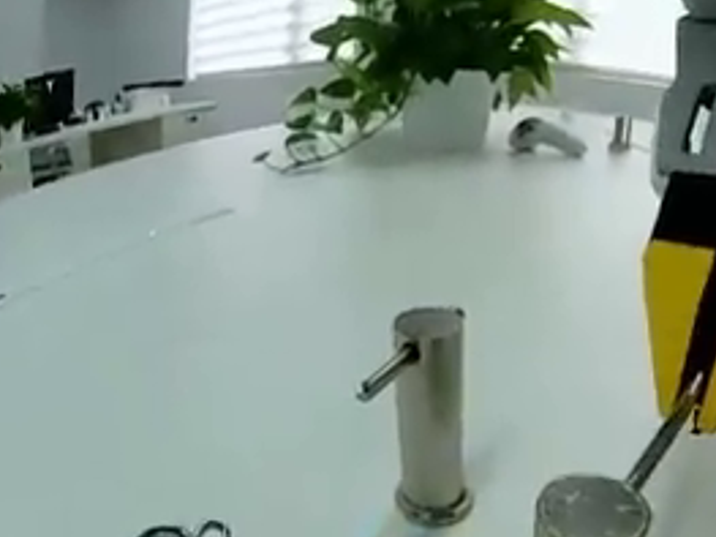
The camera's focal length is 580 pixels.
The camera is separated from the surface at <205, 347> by 29.8 centimetres.
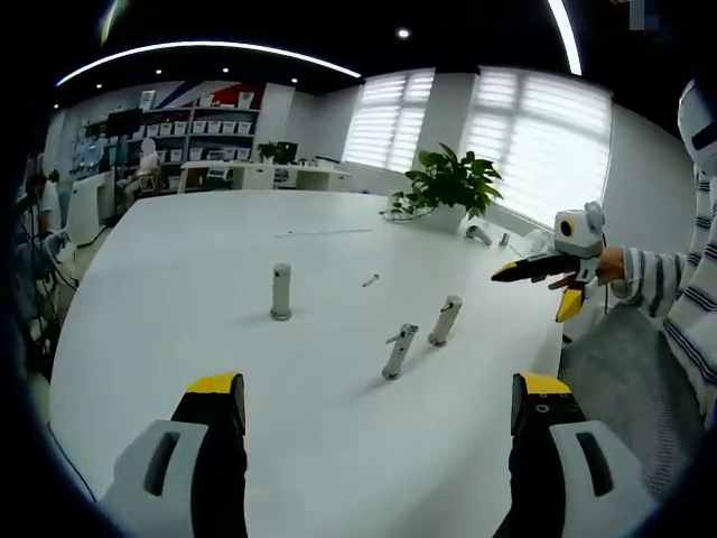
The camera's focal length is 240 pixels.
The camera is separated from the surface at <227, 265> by 33.8 centimetres.
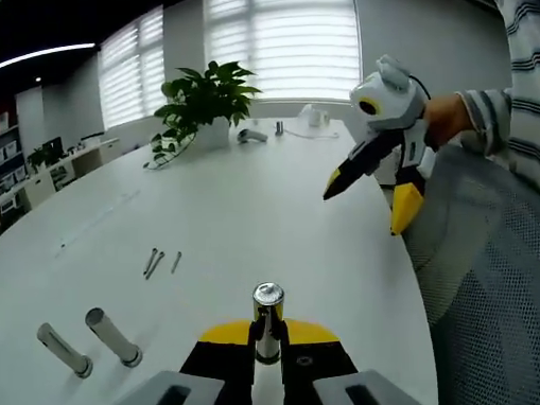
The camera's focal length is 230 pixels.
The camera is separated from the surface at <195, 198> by 44.3 centimetres.
